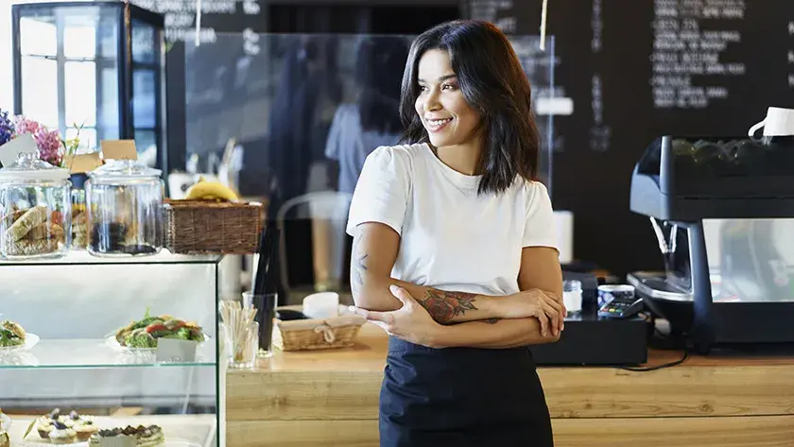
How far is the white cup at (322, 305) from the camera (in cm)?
240.8
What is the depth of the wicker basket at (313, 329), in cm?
233.2
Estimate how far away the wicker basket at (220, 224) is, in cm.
199.3
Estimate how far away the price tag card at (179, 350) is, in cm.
181.8
